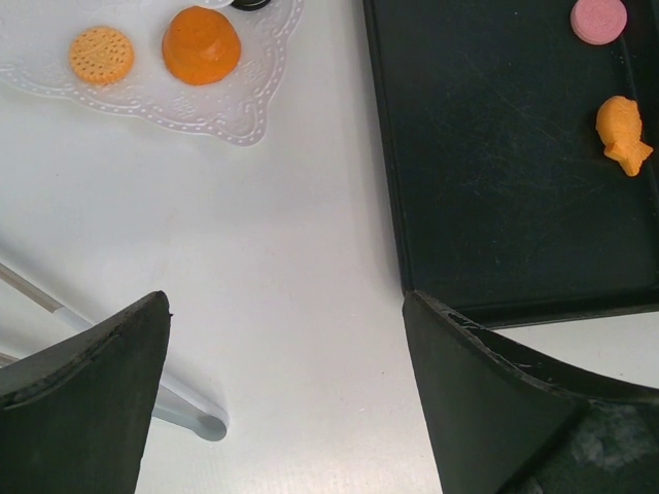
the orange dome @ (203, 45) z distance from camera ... 12.8 inches
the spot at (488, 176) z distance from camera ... 14.5 inches
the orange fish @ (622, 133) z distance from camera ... 14.5 inches
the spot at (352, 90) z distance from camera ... 14.3 inches
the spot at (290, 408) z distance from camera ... 12.7 inches
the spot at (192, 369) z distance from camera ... 12.4 inches
